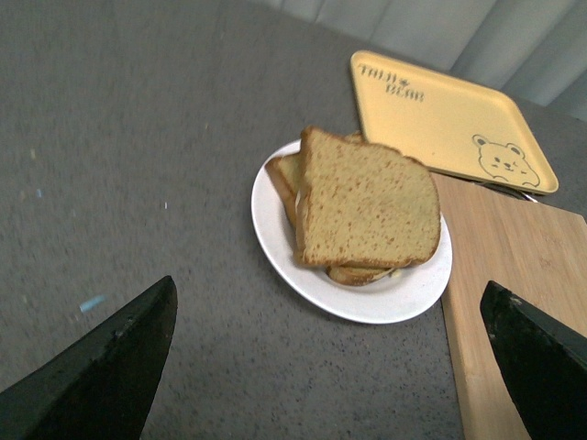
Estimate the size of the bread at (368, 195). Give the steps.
True size ≈ 10.8 cm
Edges: (366, 266), (370, 144)
Apparent size = sqrt((370 - 366)^2 + (266 - 144)^2) = 122 px
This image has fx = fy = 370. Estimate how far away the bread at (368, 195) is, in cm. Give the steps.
Distance = focal length * true size / apparent size = 370 * 10.8 / 122 = 32.8 cm
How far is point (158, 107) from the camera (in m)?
0.390
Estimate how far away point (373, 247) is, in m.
0.305
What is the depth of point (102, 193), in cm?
31.1
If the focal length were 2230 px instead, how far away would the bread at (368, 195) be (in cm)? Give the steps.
Distance = focal length * true size / apparent size = 2230 * 10.8 / 122 = 197.4 cm
